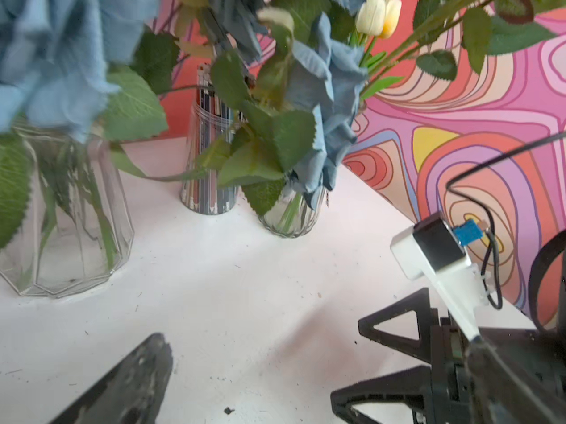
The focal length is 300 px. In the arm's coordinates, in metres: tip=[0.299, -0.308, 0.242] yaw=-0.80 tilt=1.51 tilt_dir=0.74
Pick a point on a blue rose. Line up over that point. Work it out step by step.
Blue rose: pixel (327, 78)
Spot straight below the gripper: below the image
Offset right in the image: about -0.017 m
Offset up in the image: about 0.070 m
Image right, in the arm's axes = (cos(yaw), sin(yaw)) = (cos(-0.80), sin(-0.80)) = (0.697, -0.717)
Image up, in the arm's axes = (-sin(yaw), cos(yaw)) = (0.717, 0.697)
Move = offset right * image right + offset up * image up = -0.017 * (0.697, -0.717) + 0.070 * (0.717, 0.697) = (0.038, 0.061) m
Target = tip + move = (0.299, -0.308) + (0.038, 0.061) = (0.337, -0.247) m
Length of the move = sqrt(0.038^2 + 0.061^2) = 0.072 m
Lined up to begin with (within 0.02 m)? 0.072 >= 0.02, so no
